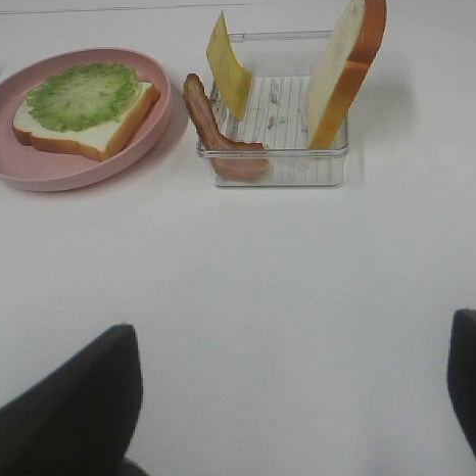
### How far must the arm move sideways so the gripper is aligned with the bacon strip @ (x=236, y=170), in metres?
Close to 0.037 m left.

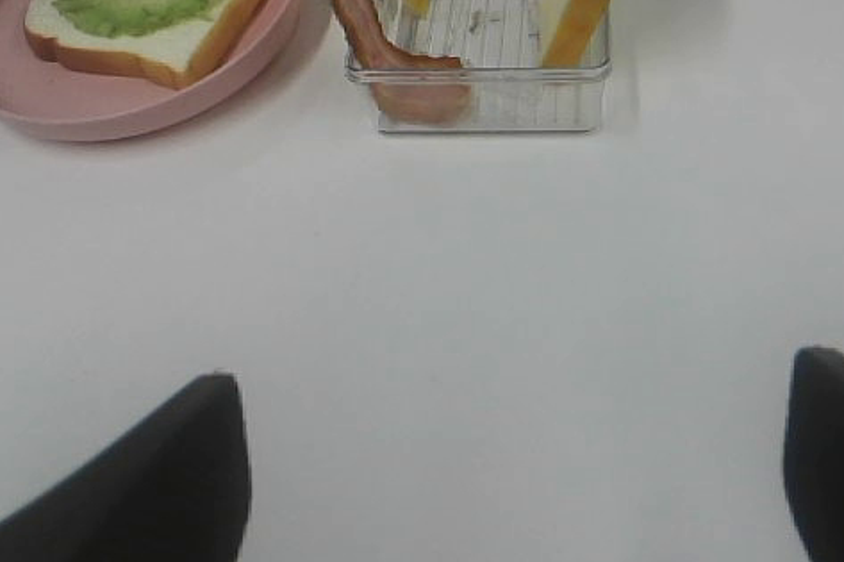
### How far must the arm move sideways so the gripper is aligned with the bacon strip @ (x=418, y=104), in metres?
Close to 0.035 m left.

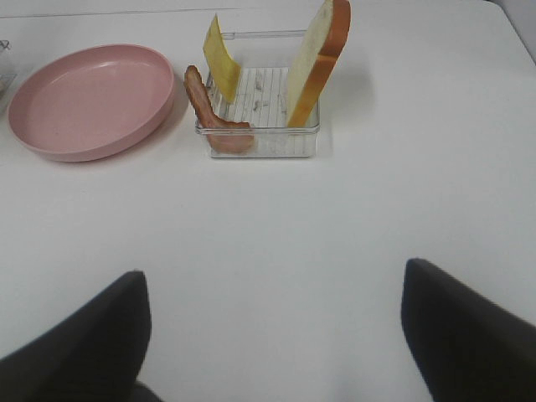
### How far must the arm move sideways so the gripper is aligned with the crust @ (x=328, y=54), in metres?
Close to 0.067 m right.

